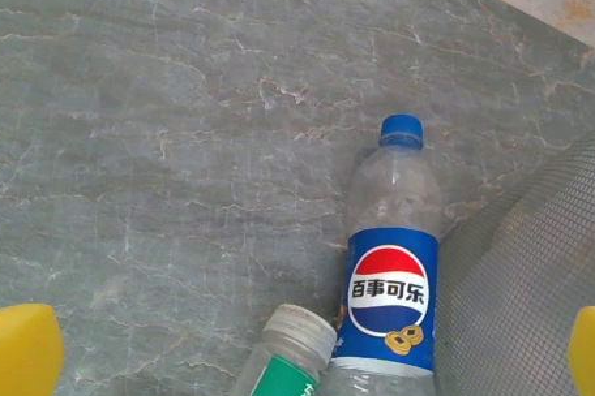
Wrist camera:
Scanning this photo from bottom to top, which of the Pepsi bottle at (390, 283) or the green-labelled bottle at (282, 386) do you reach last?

the Pepsi bottle

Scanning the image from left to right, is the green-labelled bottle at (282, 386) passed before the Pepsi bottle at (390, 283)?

yes

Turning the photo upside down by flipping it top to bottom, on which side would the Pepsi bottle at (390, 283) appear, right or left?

right

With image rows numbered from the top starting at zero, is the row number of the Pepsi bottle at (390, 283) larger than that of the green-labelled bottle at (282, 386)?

no

